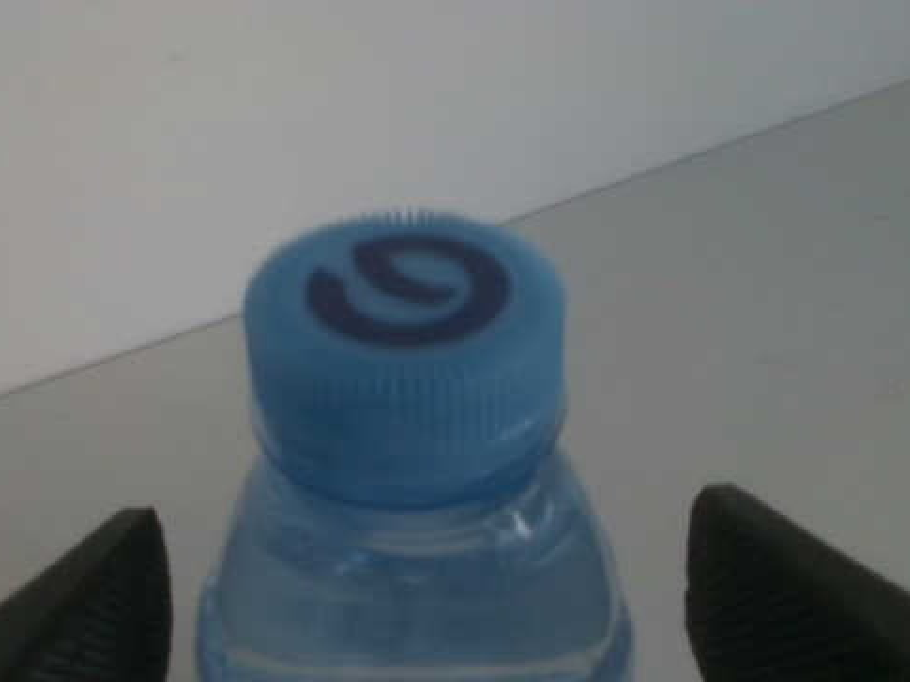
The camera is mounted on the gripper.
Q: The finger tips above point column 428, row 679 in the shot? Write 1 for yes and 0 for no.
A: 1.
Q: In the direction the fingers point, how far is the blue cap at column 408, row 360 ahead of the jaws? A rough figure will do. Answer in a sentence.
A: Counting only the direction the gripper points, the blue cap at column 408, row 360 is ahead of the jaw tips by 22 cm.
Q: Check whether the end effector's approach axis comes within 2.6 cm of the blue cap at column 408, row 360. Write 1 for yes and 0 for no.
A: 0
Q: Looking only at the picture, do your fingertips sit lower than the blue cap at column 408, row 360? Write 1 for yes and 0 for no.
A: 1.
